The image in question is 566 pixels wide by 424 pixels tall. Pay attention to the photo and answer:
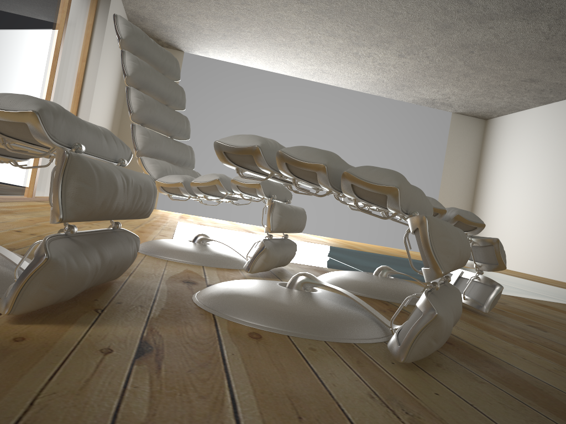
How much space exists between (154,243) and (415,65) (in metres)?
5.22

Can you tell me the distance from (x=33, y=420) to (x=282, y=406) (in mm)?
303

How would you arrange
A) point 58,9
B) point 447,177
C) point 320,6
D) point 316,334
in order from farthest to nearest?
point 447,177
point 320,6
point 58,9
point 316,334

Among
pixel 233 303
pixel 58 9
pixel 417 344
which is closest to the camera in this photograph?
pixel 417 344

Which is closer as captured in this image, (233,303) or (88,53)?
(233,303)

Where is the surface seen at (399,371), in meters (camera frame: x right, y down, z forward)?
(0.22, 0.33, 0.92)

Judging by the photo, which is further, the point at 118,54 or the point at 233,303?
the point at 118,54

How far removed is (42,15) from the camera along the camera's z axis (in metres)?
3.74

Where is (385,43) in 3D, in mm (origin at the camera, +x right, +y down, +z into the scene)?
(1213, -1823, 5795)

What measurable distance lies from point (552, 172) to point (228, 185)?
617 centimetres

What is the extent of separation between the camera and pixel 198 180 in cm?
192

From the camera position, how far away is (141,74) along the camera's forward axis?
2087 mm

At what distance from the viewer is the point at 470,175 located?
27.7 feet

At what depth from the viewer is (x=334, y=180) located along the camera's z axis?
1.09 meters

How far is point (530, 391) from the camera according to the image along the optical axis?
93cm

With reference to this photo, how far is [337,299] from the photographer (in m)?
1.27

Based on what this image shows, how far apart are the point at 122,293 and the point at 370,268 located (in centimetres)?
221

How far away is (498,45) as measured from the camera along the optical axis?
5317 mm

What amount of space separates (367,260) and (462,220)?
6.83ft

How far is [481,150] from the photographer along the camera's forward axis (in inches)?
334

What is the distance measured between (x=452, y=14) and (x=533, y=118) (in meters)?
3.33

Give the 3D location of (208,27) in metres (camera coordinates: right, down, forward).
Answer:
(-0.95, -2.18, 6.28)
